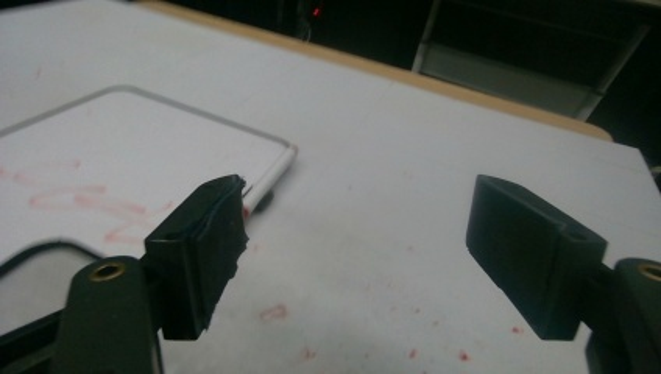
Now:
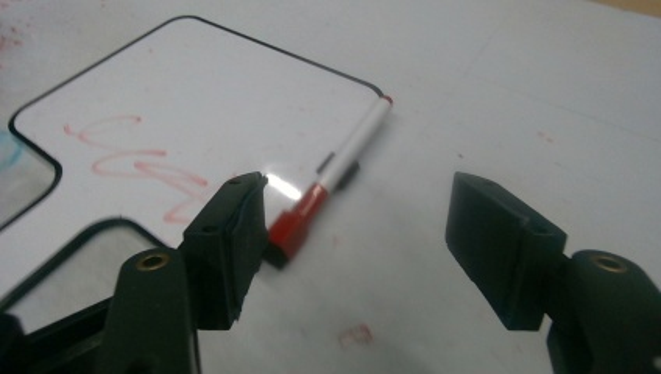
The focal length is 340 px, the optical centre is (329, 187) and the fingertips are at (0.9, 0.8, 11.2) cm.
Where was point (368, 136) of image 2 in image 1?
[279, 174]
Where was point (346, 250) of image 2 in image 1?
[266, 254]
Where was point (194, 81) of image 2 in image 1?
[131, 136]
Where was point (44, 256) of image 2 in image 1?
out of view
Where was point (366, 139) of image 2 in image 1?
[278, 175]
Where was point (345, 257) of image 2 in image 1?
[265, 260]
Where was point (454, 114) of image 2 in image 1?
[344, 161]
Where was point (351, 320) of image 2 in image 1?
[271, 302]
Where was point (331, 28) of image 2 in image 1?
[249, 102]
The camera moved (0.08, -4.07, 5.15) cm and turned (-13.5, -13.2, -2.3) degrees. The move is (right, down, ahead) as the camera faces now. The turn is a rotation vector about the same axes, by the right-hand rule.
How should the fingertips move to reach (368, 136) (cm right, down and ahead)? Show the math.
Same point in image 1: (279, 174)
Lens distortion: small
Corrected for the turn = (279, 174) rotated by (13.5, 13.2, 2.3) degrees = (360, 91)
Shift in y = 91 - 136 = -45 px
Pixels from centre = 91 - 187 = -96 px
Depth = (focal length * move down - pixels from centre * move ahead) / shift = (340 * (-4.07) - (-96) * 5.15) / (-45) = (-1383.8 - (-494.4)) / (-45) = -889.4 / (-45) = 19.8 cm
Right of the camera = (x - centre x) * depth / focal length = (368 - 329) * 19.8 / 340 = 2.3 cm
Down from the camera = (y - centre y) * depth / focal length = (136 - 187) * 19.8 / 340 = -3.0 cm
From the fingertips = (right, down, depth) - fingertips = (2.3, -3.0, 19.8) - (0.9, 0.8, 11.2) = (1.4, -3.8, 8.6) cm
Between the fingers? no
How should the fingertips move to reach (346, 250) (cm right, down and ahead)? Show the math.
Same point in image 1: (266, 254)
Lens distortion: small
Corrected for the turn = (266, 254) rotated by (13.5, 13.2, 2.3) degrees = (345, 171)
Shift in y = 171 - 250 = -79 px
Pixels from centre = 171 - 187 = -16 px
Depth = (focal length * move down - pixels from centre * move ahead) / shift = (340 * (-4.07) - (-16) * 5.15) / (-79) = (-1383.8 - (-82.4)) / (-79) = -1301.4 / (-79) = 16.5 cm
Right of the camera = (x - centre x) * depth / focal length = (346 - 329) * 16.5 / 340 = 0.8 cm
Down from the camera = (y - centre y) * depth / focal length = (250 - 187) * 16.5 / 340 = 3.1 cm
From the fingertips = (right, down, depth) - fingertips = (0.8, 3.1, 16.5) - (0.9, 0.8, 11.2) = (-0.1, 2.3, 5.3) cm
Between the fingers? no
